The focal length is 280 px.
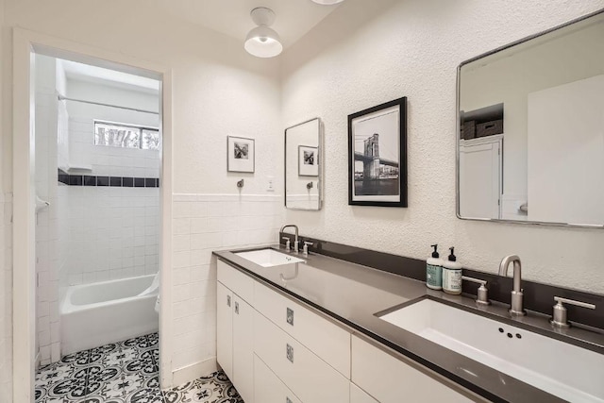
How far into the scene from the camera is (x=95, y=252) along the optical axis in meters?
3.07

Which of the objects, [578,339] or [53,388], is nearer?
[578,339]

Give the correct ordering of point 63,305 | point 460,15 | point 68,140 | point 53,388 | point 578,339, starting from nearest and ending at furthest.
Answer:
1. point 578,339
2. point 460,15
3. point 53,388
4. point 63,305
5. point 68,140

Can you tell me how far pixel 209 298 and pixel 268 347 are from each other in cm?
86

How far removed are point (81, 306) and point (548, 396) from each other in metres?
3.09

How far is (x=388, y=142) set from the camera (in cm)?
156

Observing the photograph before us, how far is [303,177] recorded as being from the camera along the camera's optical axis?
7.11ft

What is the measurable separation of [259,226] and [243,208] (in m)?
0.20

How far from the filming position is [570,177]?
937 millimetres

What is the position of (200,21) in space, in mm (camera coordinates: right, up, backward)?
(-740, 1316, -2023)

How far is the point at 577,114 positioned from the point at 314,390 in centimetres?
136

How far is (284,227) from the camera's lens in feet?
7.57

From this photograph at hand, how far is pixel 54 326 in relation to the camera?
218 cm

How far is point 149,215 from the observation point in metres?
3.38

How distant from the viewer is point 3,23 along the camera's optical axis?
1485 mm

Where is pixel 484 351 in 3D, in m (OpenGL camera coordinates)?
(0.65, -0.53, -0.98)

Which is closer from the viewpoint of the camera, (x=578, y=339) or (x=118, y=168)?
(x=578, y=339)

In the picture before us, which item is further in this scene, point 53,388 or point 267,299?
point 53,388

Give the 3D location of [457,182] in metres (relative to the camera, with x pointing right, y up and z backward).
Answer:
(0.69, 0.08, -1.23)

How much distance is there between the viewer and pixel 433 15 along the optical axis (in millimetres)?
1346

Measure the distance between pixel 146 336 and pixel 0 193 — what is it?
69.9 inches

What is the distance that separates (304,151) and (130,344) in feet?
7.49

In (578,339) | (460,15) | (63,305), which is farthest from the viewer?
(63,305)
